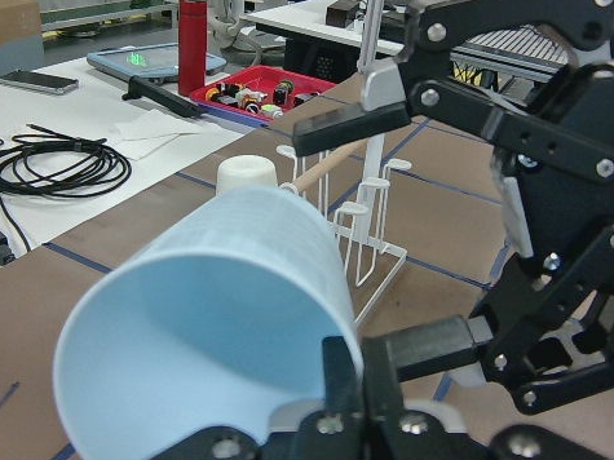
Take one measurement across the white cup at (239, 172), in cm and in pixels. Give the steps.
Physical span ≈ 5.7 cm
Edges: (217, 176), (274, 168)
Span in the image = √((274 − 217)² + (176 − 168)²) = 58 px
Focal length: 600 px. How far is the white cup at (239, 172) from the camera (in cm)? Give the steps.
Depth = focal length × physical span ÷ span in the image = 600 × 5.7 ÷ 58 = 59.0 cm
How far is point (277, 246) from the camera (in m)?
0.16
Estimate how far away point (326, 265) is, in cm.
17.1
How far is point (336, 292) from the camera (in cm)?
16.0
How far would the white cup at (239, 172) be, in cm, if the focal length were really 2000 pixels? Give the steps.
Depth = focal length × physical span ÷ span in the image = 2000 × 5.7 ÷ 58 = 196.6 cm
